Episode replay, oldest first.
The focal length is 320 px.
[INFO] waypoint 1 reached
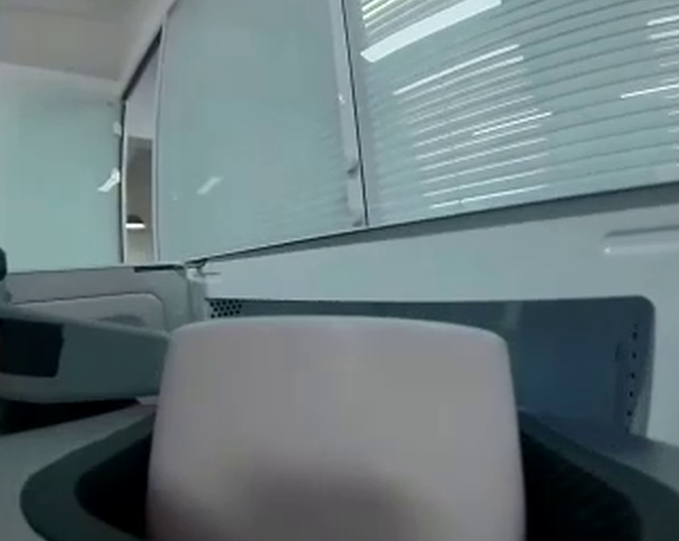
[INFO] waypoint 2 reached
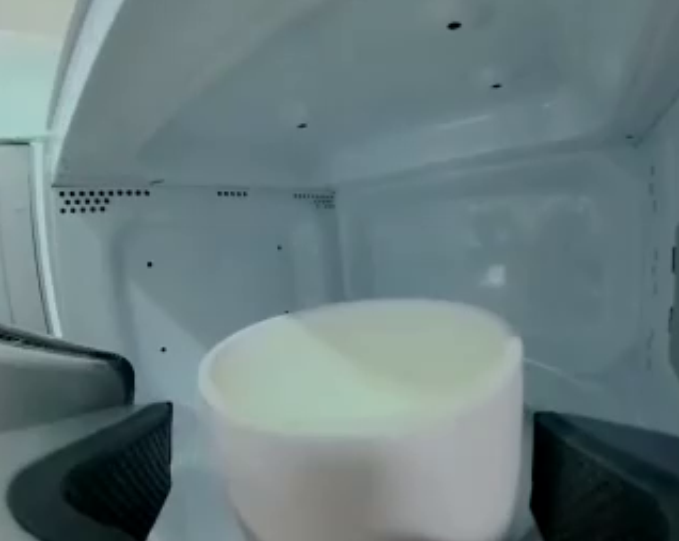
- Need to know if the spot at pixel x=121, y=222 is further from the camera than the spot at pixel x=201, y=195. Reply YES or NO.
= NO
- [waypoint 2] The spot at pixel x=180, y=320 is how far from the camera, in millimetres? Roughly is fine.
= 222
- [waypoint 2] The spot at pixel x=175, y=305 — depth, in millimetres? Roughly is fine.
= 220
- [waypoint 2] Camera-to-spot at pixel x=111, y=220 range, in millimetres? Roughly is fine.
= 184
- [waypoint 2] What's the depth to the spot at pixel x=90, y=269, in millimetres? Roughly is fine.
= 174
